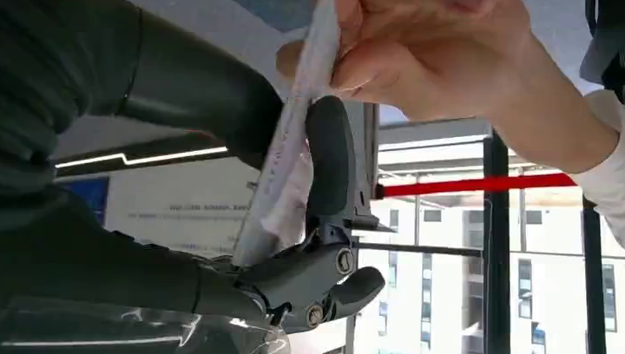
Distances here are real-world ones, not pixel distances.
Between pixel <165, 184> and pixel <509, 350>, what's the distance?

Approx. 12.2 ft.

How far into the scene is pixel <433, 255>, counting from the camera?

Approx. 11.8 ft.

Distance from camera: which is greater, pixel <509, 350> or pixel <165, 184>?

Pixel <165, 184>.

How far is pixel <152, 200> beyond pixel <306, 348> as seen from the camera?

Approx. 3.6 ft.

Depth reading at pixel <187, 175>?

Approx. 13.3 ft.

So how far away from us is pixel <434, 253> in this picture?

Approx. 11.7 ft.

